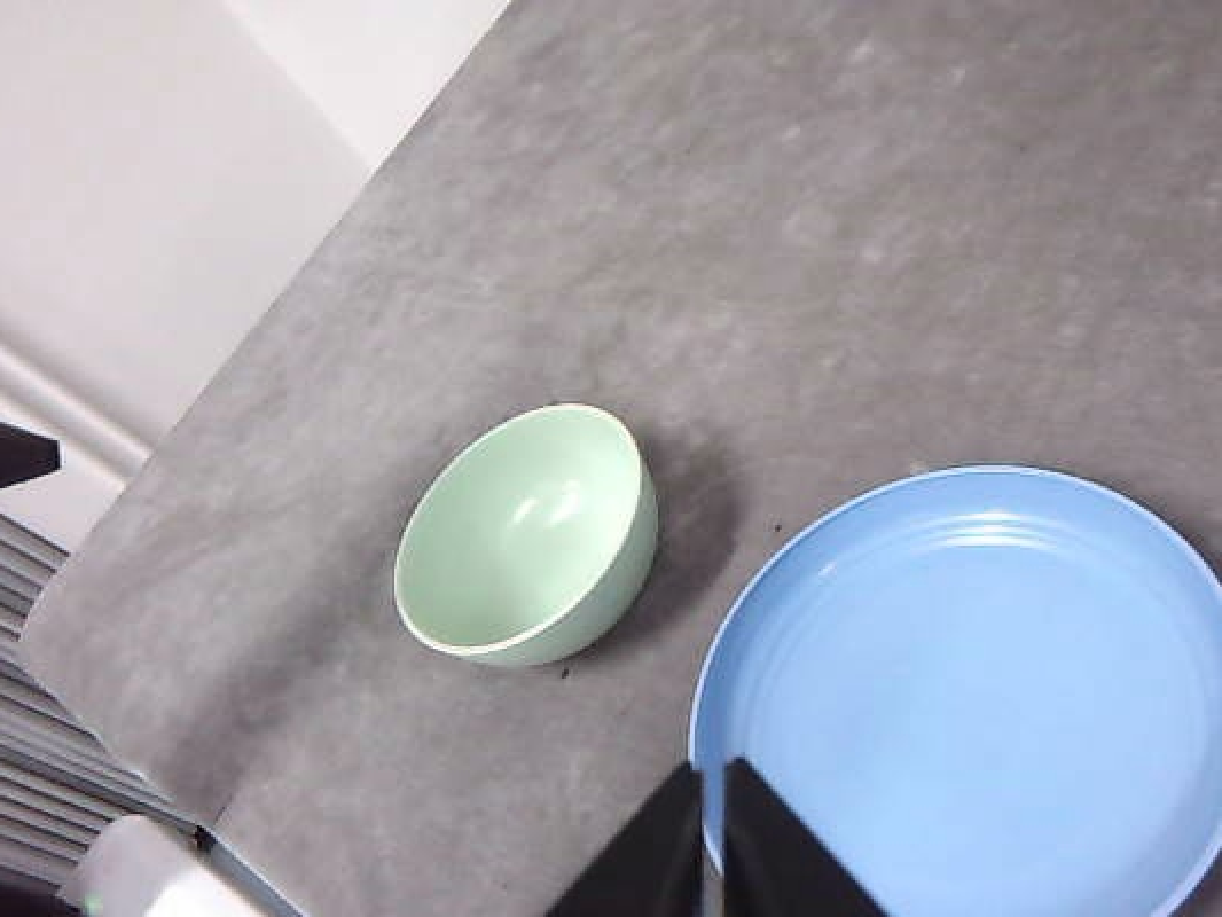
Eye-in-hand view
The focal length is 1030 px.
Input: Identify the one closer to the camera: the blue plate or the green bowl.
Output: blue plate
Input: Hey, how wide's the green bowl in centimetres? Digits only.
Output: 13.3
